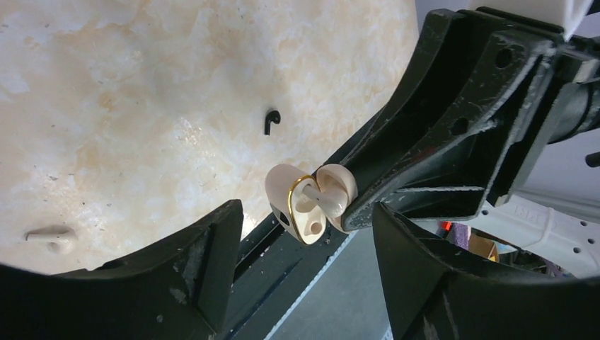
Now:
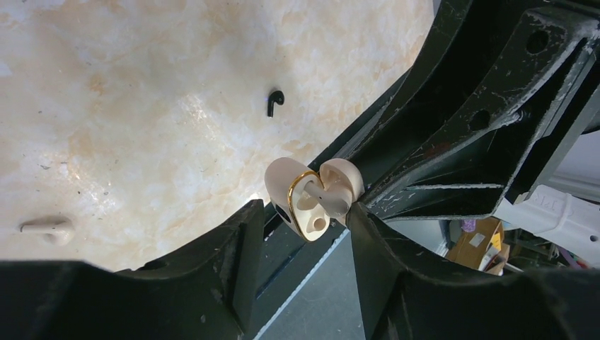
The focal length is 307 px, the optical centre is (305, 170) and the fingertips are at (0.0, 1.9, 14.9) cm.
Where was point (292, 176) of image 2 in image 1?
[291, 180]
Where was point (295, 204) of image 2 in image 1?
[294, 206]
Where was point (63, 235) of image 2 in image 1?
[66, 244]
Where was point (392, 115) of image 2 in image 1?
[382, 125]
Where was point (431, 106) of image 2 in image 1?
[414, 119]
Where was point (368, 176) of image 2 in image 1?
[359, 183]
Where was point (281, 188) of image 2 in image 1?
[280, 192]
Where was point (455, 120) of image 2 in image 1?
[438, 127]
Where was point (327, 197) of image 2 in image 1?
[325, 198]
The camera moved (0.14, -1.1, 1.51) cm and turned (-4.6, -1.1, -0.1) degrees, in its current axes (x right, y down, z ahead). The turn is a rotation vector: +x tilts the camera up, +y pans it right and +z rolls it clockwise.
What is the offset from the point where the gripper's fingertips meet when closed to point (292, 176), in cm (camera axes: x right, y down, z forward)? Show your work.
In image 1: (291, 180)
Lens distortion: small
Corrected for the turn = (291, 180) rotated by (4.6, 1.1, 0.1) degrees = (297, 155)
Parallax in y = 155 - 176 = -21 px
Pixels from centre = 155 - 170 = -15 px
Depth = (focal length * move down - pixels from centre * move ahead) / parallax = (307 * (-1.1) - (-15) * 1.51) / (-21) = (-337.7 - (-22.65)) / (-21) = -315.05 / (-21) = 15.0 cm
Right of the camera = (x - centre x) * depth / focal length = (292 - 305) * 15.0 / 307 = -0.6 cm
Down from the camera = (y - centre y) * depth / focal length = (176 - 170) * 15.0 / 307 = 0.3 cm
From the fingertips = (right, down, depth) - fingertips = (-0.6, 0.3, 15.0) - (0.0, 1.9, 14.9) = (-0.6, -1.6, 0.1) cm
Would the fingertips close on that exact spot? maybe
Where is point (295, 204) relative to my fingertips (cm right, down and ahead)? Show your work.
In image 1: (294, 206)
Lens distortion: small
Corrected for the turn = (294, 206) rotated by (4.6, 1.1, 0.1) degrees = (300, 181)
Parallax in y = 181 - 204 = -23 px
Pixels from centre = 181 - 170 = 11 px
Depth = (focal length * move down - pixels from centre * move ahead) / parallax = (307 * (-1.1) - 11 * 1.51) / (-23) = (-337.7 - 16.61) / (-23) = -354.31 / (-23) = 15.4 cm
Right of the camera = (x - centre x) * depth / focal length = (295 - 305) * 15.4 / 307 = -0.5 cm
Down from the camera = (y - centre y) * depth / focal length = (204 - 170) * 15.4 / 307 = 1.7 cm
From the fingertips = (right, down, depth) - fingertips = (-0.5, 1.7, 15.4) - (0.0, 1.9, 14.9) = (-0.5, -0.2, 0.5) cm
Would the fingertips close on that exact spot? yes
